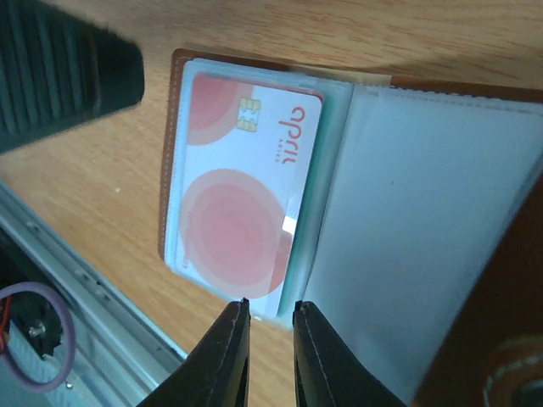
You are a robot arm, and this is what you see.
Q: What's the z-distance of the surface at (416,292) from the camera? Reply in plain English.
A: The camera sees the surface at (416,292) at a depth of 9 centimeters.
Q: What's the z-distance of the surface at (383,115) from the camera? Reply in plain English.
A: The camera sees the surface at (383,115) at a depth of 9 centimeters.
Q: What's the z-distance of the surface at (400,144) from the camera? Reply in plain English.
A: The camera sees the surface at (400,144) at a depth of 9 centimeters.
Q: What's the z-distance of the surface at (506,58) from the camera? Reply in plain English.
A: The camera sees the surface at (506,58) at a depth of 9 centimeters.
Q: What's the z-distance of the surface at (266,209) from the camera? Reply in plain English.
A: The camera sees the surface at (266,209) at a depth of 12 centimeters.
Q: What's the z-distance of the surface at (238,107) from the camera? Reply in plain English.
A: The camera sees the surface at (238,107) at a depth of 12 centimeters.
